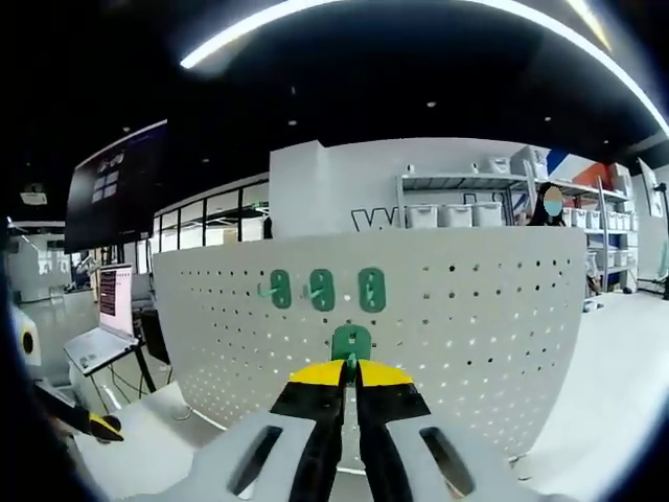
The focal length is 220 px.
1. Between the spot at (464, 230) and the spot at (220, 350), which is at greater depth?
spot at (220, 350)
2. Between the spot at (381, 195) and the spot at (276, 311), which is at greater depth?
spot at (381, 195)
3. Between the spot at (281, 254) and the spot at (208, 397), which is at greater depth?
spot at (208, 397)
4. Compute the depth of the spot at (329, 260) in camera coordinates. Answer in centimetres. Leave out the unit.
22.3
5. Estimate the distance that separates the spot at (329, 260) and the spot at (208, 397). Answer in centimetres. Leave out the unit.
37.8
6. How far from the spot at (281, 254) is the spot at (276, 311)? Answer in centimetres. Leave out the unit.
6.6
